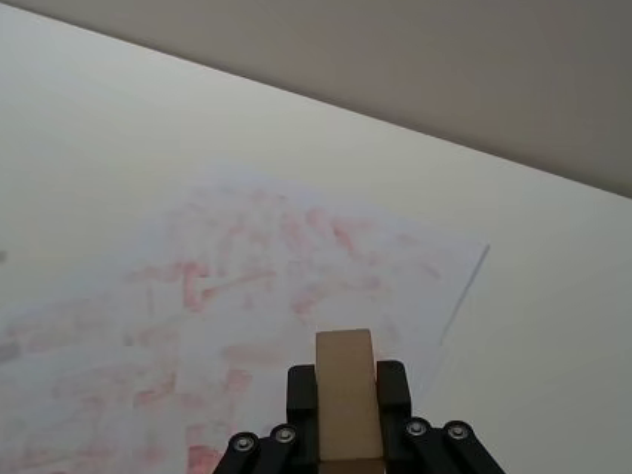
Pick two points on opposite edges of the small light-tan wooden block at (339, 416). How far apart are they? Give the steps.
Physical size: about 1.6 cm
Opposite edges: (318, 418), (378, 413)
Size in pixels = sqrt((378 - 318)^2 + (418 - 413)^2) = 60 px
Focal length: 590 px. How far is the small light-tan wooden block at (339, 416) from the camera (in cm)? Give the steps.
Depth = focal length * physical size / size in pixels = 590 * 1.6 / 60 = 15.7 cm
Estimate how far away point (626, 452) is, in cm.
25.7
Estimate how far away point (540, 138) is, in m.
0.429
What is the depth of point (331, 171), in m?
0.429
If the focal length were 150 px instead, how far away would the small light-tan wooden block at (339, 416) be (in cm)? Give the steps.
Depth = focal length * physical size / size in pixels = 150 * 1.6 / 60 = 4.0 cm
